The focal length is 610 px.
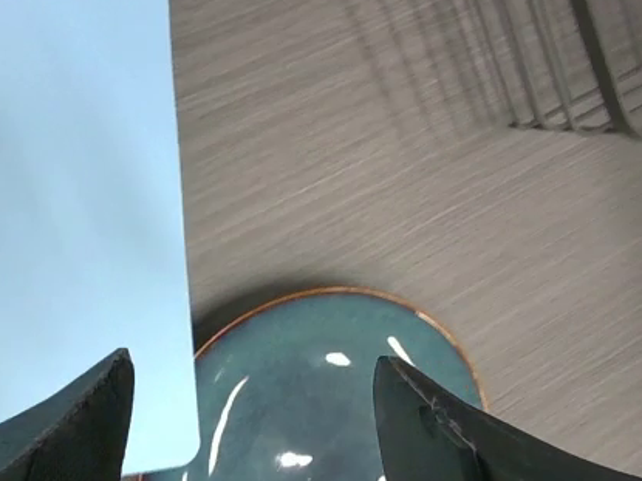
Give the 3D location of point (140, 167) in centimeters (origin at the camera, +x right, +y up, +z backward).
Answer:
(-8.8, 3.5, -29.4)

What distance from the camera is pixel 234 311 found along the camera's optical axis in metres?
0.343

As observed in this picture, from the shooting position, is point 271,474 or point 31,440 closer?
point 31,440

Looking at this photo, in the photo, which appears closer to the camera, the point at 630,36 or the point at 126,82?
the point at 126,82

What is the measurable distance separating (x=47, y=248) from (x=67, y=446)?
8.38 inches

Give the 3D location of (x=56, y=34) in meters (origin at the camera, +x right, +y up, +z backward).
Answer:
(-0.122, 0.095, -0.277)

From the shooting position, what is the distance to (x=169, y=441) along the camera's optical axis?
30.1 cm

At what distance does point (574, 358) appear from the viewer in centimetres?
43.5

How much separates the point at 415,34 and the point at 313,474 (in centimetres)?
27.2

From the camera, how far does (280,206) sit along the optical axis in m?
0.351

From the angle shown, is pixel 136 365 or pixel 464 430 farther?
pixel 136 365

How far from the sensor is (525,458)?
0.084 m

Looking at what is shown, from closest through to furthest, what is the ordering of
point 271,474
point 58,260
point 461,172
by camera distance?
point 58,260 < point 271,474 < point 461,172

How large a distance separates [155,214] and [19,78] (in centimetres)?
8.7

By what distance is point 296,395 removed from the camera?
13.85 inches

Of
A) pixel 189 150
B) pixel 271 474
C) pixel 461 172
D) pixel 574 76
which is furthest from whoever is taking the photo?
pixel 574 76

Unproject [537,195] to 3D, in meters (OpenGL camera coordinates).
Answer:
(0.142, 0.029, -0.416)

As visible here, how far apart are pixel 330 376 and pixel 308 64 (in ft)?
0.594

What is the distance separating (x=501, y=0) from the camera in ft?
1.308

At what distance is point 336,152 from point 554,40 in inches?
6.67

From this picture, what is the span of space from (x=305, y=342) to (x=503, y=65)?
21.6cm

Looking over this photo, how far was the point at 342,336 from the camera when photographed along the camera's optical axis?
0.349m

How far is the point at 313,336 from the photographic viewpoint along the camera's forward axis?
342mm
